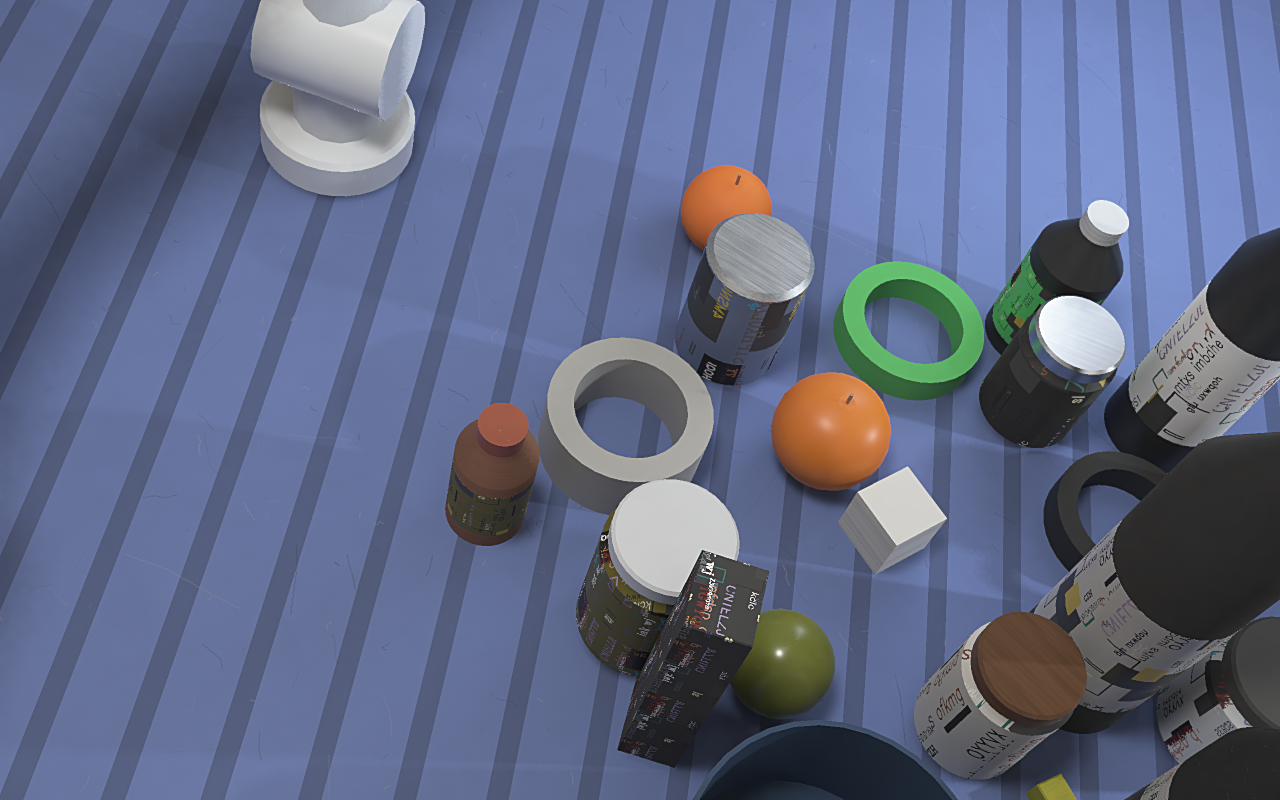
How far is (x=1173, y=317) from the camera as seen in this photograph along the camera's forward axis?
1.16 metres

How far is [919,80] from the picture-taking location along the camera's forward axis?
4.087ft

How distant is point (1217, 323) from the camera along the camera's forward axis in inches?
37.48

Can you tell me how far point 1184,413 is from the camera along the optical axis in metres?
1.01

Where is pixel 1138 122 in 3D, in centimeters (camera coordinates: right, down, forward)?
(43.3, -24.1, 126.9)

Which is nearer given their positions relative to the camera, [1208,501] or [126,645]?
[1208,501]

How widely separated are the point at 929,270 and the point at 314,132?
46.3 centimetres

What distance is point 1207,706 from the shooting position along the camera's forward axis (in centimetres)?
90.2

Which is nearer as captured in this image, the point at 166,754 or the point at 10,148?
the point at 166,754

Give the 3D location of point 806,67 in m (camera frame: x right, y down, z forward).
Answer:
(0.140, -0.279, 1.228)

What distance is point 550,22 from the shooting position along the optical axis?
1.20 m

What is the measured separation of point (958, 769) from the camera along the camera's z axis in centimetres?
90.2

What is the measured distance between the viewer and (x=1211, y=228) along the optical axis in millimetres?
1217

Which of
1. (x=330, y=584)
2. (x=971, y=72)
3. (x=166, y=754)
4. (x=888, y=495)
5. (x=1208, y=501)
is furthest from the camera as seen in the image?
(x=971, y=72)

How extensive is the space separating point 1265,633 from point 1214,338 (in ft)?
0.63

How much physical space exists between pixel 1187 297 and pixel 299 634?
0.74 m

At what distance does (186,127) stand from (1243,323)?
0.75 meters
